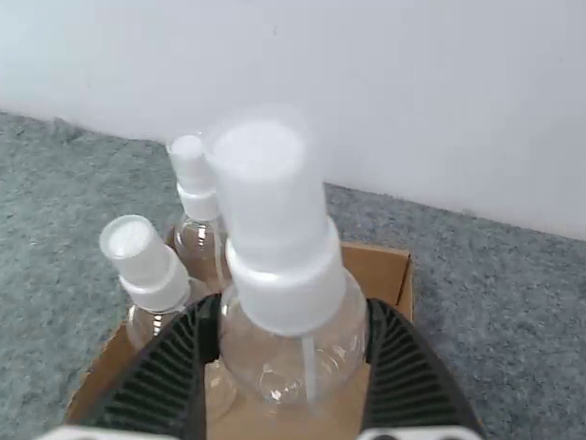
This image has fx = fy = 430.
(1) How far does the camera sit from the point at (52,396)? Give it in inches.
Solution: 10.2 in
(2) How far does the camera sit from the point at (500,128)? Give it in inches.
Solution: 12.3 in
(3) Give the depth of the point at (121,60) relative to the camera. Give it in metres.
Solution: 0.391 m
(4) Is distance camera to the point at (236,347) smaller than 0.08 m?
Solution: No
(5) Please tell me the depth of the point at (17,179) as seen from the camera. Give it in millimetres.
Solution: 408 mm
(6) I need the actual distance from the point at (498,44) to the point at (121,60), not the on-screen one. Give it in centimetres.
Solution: 31.1 cm
